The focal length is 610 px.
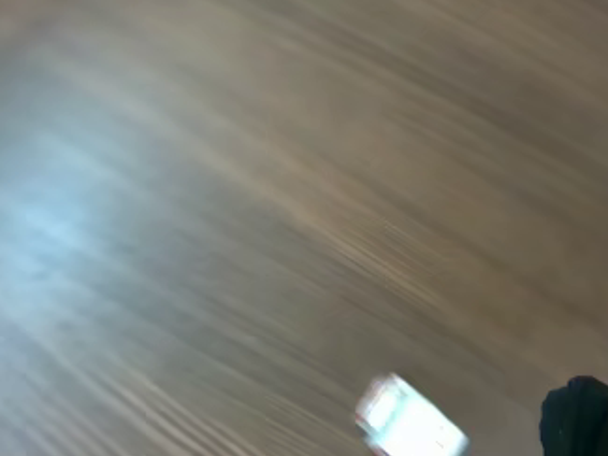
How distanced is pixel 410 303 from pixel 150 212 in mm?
165

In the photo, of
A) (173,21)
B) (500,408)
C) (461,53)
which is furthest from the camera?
(461,53)

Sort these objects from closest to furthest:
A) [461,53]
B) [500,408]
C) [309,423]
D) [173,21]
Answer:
[309,423] < [500,408] < [173,21] < [461,53]

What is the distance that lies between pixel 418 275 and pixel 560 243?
0.332 ft

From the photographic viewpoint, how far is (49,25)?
14.98 inches

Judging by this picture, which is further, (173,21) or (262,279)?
(173,21)

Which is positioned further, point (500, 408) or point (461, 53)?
point (461, 53)

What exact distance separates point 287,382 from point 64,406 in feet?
0.394

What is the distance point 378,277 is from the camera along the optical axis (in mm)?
373

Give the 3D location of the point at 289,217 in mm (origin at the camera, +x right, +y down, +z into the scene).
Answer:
(-10, -7, 373)

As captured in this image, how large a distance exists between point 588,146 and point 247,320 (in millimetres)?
267

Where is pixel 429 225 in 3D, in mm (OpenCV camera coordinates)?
(78, -2, 389)

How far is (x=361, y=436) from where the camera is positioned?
34.3 centimetres

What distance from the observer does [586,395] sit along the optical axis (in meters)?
0.092

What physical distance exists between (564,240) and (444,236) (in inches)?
3.21

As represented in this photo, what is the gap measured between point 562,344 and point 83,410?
0.925 ft

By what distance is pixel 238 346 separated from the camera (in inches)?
13.56

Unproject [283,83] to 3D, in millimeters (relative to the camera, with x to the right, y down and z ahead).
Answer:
(-14, -97, 400)

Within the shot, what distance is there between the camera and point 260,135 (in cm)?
38.6

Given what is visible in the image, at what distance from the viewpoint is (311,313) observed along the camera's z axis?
1.175 feet

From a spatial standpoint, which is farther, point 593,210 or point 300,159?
point 593,210

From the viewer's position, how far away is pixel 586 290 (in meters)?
0.397

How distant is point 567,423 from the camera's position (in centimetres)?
9.7
